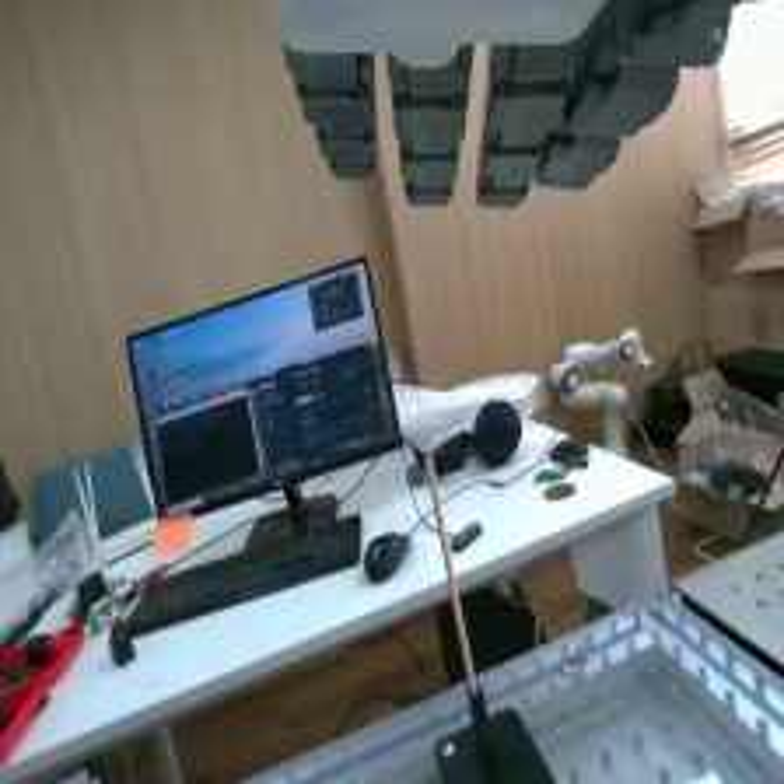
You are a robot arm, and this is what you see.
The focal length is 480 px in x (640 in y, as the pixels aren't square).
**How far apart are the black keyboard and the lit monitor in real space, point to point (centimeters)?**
31.0 centimeters

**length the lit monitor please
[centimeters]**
54.4 centimeters

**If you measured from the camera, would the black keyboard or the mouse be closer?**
the mouse

